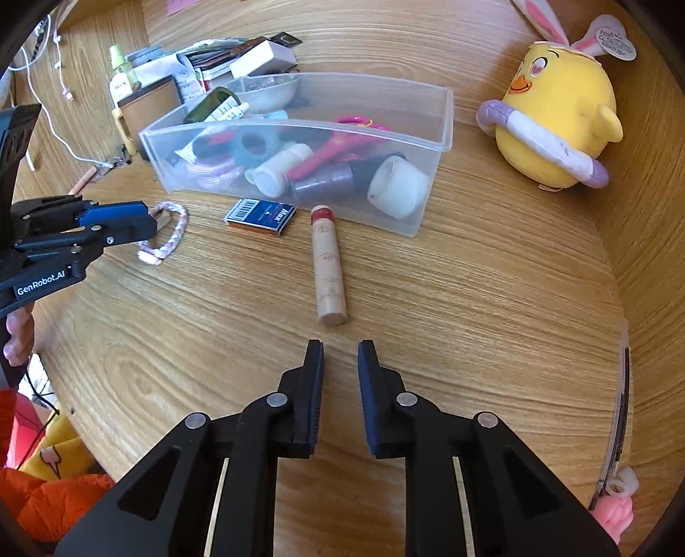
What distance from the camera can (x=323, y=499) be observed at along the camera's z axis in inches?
3.52

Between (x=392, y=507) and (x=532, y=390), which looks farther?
(x=532, y=390)

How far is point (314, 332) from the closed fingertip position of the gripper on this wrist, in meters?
0.02

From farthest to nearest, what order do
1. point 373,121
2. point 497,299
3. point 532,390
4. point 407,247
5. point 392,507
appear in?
point 373,121, point 407,247, point 497,299, point 532,390, point 392,507

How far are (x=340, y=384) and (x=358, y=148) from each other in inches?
4.88

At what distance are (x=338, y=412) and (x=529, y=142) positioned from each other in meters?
0.24

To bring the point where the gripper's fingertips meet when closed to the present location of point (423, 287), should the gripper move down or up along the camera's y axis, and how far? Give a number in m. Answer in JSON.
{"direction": "up", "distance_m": 0.035}

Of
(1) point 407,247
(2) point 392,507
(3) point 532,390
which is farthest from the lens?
(1) point 407,247

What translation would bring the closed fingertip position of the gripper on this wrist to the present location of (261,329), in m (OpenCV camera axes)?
(-0.043, -0.012, 0.011)

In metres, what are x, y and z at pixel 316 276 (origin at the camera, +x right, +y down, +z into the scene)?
(-0.012, -0.004, 0.146)

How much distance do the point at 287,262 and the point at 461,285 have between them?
4.38 inches

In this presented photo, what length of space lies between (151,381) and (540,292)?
25.8 centimetres

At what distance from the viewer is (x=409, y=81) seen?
0.652 ft

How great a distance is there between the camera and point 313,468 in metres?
0.10

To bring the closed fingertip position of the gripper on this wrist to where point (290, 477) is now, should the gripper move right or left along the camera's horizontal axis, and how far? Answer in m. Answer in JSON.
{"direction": "left", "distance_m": 0.022}

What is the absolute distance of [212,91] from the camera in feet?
0.65

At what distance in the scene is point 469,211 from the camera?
7.54 inches

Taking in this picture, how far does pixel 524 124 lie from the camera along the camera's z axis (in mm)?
151

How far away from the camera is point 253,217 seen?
0.18 m

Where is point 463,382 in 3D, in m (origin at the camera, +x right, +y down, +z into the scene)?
(0.065, 0.050, 0.118)

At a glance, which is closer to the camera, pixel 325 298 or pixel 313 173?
pixel 325 298

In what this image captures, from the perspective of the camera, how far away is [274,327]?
0.463ft

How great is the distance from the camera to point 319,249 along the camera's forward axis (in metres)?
0.15

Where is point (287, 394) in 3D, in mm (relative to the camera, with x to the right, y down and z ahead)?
(-16, 36, 80)

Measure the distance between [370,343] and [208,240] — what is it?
14.5 centimetres

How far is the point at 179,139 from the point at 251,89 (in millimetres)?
164

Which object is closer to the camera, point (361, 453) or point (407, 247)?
point (361, 453)
